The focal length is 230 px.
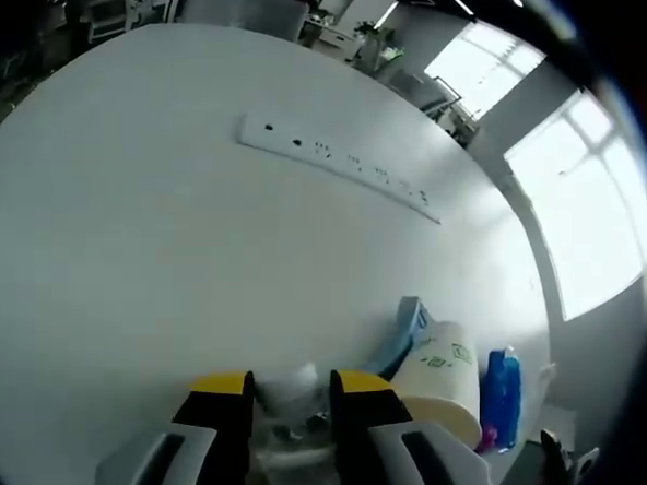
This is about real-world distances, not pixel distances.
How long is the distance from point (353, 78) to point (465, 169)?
0.33 metres

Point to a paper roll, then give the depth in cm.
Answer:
[442,369], 8.8 cm

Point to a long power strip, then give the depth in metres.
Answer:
[336,166], 0.231 metres

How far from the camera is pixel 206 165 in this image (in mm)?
166

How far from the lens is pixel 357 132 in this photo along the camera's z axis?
0.29 metres

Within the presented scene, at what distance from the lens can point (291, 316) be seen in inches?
5.68

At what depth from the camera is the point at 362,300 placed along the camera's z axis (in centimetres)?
17.3

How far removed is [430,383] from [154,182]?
0.22 meters

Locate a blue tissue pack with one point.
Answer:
(496,385)

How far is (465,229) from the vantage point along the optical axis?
315 millimetres

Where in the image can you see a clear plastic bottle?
[287, 387]

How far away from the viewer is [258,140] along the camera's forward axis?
0.20m

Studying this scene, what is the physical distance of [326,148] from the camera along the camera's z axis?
239 millimetres

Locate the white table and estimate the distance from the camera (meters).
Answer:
(106, 258), 0.102 meters

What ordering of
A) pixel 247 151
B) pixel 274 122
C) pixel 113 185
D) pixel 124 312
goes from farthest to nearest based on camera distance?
pixel 274 122 > pixel 247 151 > pixel 113 185 > pixel 124 312

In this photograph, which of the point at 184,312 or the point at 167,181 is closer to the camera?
the point at 184,312

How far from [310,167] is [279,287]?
0.12 m

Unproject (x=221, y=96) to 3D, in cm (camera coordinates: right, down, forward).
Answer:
(-11.5, -17.6, 21.4)

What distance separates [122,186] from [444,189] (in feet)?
1.36

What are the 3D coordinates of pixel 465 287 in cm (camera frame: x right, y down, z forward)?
(18.1, 5.3, 25.0)

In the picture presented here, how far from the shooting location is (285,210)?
7.06 inches

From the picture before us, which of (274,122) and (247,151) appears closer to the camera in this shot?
(247,151)
